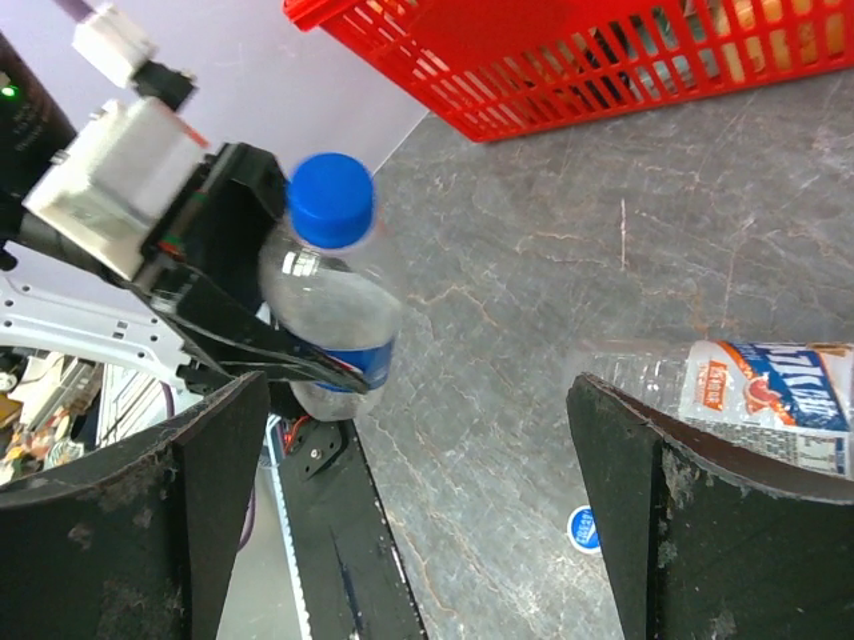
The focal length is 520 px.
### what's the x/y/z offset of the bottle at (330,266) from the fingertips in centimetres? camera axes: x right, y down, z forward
(-3.5, -4.0, 5.7)

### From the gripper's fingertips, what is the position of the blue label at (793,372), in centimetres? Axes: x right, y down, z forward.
(17.8, 0.7, 9.8)

